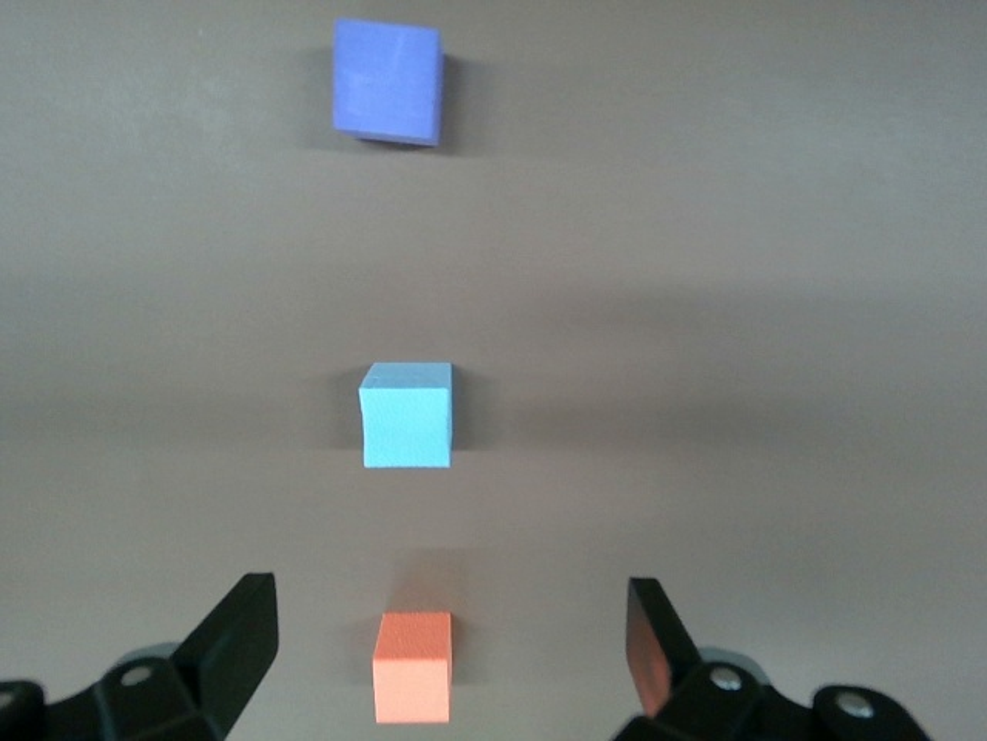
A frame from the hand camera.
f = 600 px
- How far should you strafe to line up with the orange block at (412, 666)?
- left 55 millimetres
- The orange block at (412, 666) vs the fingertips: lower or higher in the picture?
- lower
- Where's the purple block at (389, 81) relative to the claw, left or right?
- left
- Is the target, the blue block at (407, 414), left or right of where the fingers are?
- left
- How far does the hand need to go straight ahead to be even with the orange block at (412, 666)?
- 292 millimetres
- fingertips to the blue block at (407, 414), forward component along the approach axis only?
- 224 millimetres
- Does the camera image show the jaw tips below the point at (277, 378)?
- yes
